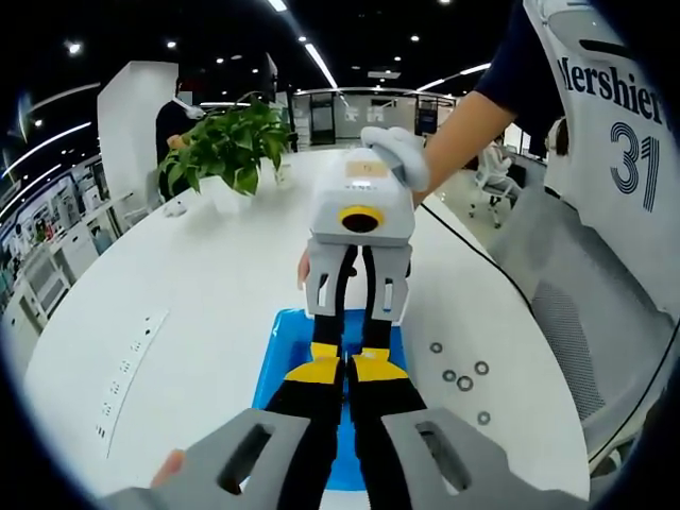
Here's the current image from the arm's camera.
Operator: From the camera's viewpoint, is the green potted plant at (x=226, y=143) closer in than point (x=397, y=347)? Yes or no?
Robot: no
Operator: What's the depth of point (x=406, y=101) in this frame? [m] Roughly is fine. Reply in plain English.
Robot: Around 4.73 metres.
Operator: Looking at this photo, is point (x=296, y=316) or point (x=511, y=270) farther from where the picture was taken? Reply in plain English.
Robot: Point (x=511, y=270), by depth.
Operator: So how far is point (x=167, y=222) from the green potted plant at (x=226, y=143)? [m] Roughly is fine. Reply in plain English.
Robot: They're about 0.41 metres apart.
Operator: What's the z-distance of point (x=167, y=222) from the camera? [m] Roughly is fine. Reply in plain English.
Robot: Its depth is about 0.61 metres.
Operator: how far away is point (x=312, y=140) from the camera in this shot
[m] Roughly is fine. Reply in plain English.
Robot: About 5.54 metres from the camera.
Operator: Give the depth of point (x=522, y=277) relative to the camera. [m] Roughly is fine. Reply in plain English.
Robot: Maybe 0.31 metres.
